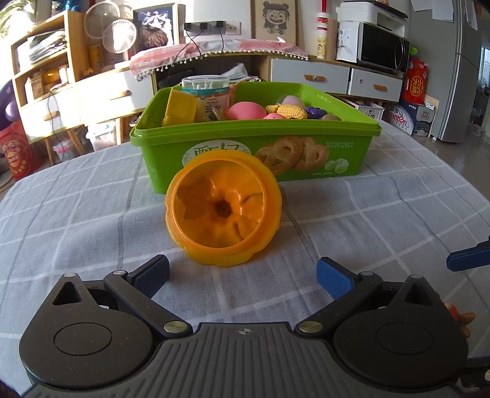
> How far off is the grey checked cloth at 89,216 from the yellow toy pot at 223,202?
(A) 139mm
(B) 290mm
A
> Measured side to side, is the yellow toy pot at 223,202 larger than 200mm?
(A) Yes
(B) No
B
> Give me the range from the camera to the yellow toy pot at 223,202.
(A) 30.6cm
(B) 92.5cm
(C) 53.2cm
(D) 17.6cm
D
